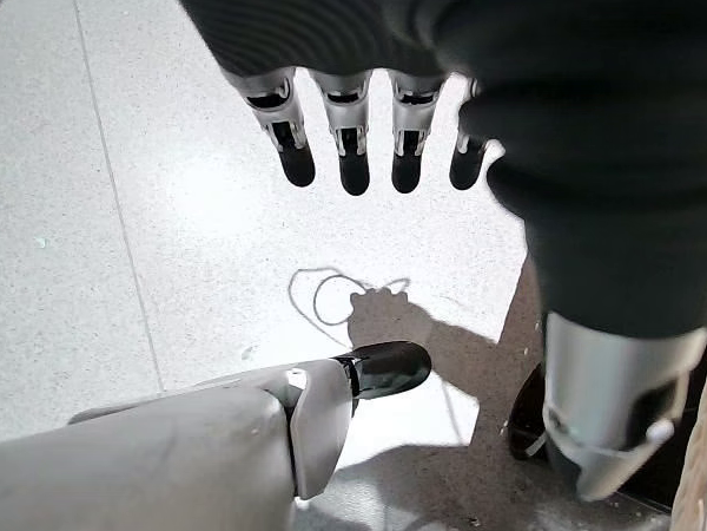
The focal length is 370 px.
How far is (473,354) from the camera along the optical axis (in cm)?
50.8

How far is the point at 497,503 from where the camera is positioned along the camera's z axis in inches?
18.05

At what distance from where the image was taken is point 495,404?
491mm

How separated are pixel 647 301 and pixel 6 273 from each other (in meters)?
0.706

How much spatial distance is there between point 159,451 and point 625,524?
59.9cm

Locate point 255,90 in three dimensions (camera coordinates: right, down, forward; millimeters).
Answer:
(-27, -48, 106)

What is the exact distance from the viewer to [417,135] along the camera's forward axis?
0.174 metres

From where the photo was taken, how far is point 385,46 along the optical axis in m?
0.077

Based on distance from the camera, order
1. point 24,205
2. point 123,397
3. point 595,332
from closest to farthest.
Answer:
point 595,332 → point 123,397 → point 24,205

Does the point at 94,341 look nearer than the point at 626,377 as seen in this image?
No

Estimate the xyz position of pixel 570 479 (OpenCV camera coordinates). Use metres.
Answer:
(0.056, 0.055, 0.091)

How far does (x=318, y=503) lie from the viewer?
18.19 inches

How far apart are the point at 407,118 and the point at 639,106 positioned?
0.125 meters

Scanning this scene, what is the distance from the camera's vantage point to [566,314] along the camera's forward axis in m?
0.069

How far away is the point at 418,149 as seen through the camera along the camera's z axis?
0.604 ft

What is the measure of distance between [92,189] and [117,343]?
233mm

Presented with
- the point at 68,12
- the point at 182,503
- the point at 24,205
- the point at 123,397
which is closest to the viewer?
the point at 182,503

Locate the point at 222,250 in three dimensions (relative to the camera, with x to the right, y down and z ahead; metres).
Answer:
(-0.188, -0.020, 0.537)

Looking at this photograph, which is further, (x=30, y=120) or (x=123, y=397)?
(x=30, y=120)

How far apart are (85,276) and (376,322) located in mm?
410

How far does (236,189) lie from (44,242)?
0.906 feet

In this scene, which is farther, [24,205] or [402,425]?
[24,205]

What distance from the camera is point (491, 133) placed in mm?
61
